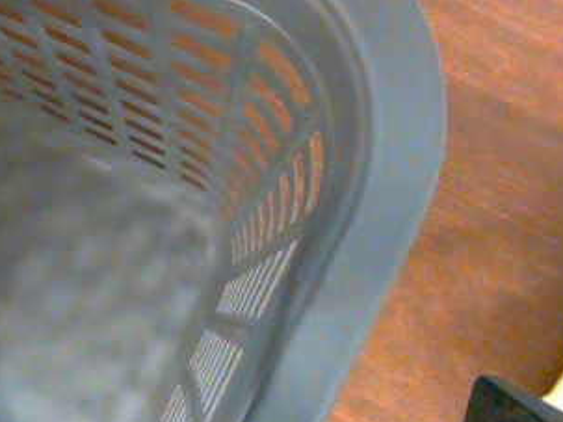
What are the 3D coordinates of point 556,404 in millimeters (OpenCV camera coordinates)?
(169, 121, 414)

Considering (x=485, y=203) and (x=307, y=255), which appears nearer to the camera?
(x=307, y=255)

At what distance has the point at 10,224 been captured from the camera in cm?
38.5

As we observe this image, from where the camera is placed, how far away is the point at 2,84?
0.377 metres

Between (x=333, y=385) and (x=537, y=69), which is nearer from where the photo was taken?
(x=333, y=385)

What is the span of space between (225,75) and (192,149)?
12.0 cm

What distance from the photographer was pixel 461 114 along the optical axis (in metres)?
0.464

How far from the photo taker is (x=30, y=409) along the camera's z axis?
14.29 inches

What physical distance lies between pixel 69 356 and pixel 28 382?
0.101ft

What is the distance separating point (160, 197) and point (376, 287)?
0.912ft

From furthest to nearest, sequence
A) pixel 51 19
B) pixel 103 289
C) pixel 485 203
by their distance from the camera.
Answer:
1. pixel 485 203
2. pixel 103 289
3. pixel 51 19

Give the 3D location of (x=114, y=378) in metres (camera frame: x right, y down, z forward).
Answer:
(-0.106, 0.106, 0.373)

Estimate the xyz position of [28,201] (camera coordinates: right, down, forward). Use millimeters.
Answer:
(-172, -6, 390)

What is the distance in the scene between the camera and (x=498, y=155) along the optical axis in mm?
460

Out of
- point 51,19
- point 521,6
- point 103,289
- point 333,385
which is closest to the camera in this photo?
point 333,385

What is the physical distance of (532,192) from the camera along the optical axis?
45.6 centimetres

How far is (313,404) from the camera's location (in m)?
0.136

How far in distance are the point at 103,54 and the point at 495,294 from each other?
0.310m

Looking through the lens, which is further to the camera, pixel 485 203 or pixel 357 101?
pixel 485 203

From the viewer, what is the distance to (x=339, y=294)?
14.1cm

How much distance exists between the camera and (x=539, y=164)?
460mm

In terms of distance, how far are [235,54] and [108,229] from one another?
22.1cm

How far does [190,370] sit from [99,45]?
20.0 cm
